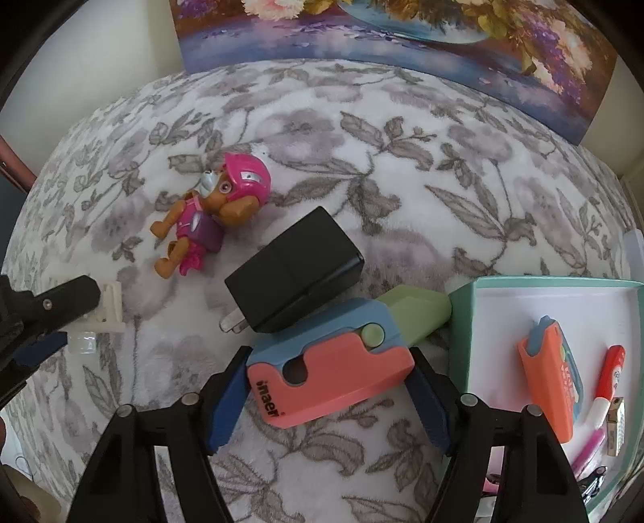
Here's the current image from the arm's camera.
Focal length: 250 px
Query: Tell me the distance from the camera to pixel x=371, y=458. In m, please.
Result: About 0.105 meters.
Query: How far is pixel x=206, y=414 from me, looking through this camera, in m?
Result: About 0.068 meters.
Query: Would pixel x=190, y=105 be farther from the viewpoint than pixel x=175, y=420? Write 1 for yes and 0 for no.
Result: 1
Query: How far from the camera would you say pixel x=282, y=141 is, in m?
Result: About 0.161 meters.
Query: In three-dimensional space, how far apart are pixel x=371, y=458 and pixel x=164, y=390, in m?
Result: About 0.125 meters.
Query: How far is it from pixel x=508, y=120 over to pixel x=175, y=420, in m?
Result: About 0.364 meters.
Query: I need to know which is nearer the camera, pixel x=164, y=390 or pixel x=508, y=120.
Result: Pixel x=164, y=390.
